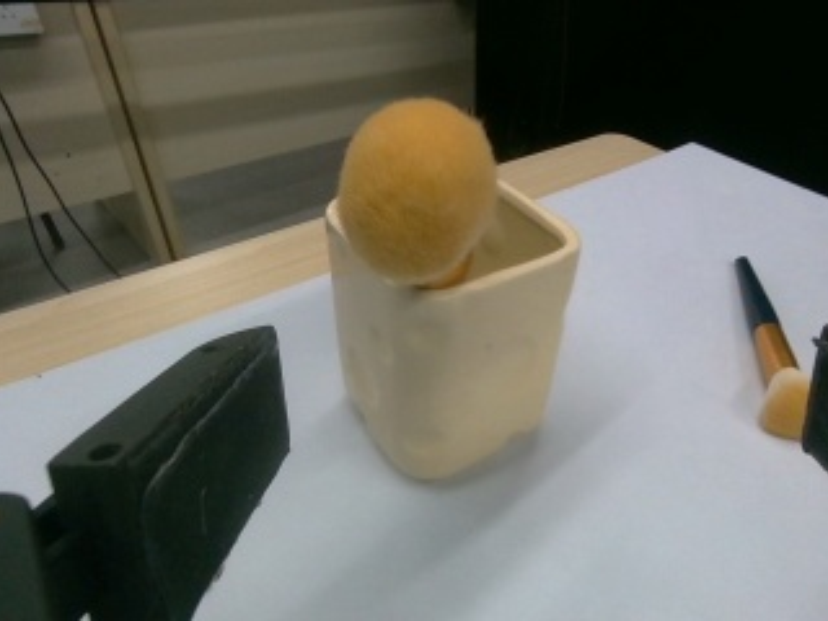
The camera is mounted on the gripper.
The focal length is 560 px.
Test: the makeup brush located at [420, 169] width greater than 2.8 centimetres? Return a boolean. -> True
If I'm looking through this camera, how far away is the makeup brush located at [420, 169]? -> 13 centimetres.
